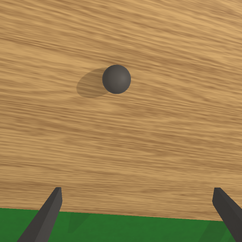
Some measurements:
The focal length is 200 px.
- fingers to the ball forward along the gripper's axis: 176mm
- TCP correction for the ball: 13mm left and 42mm up
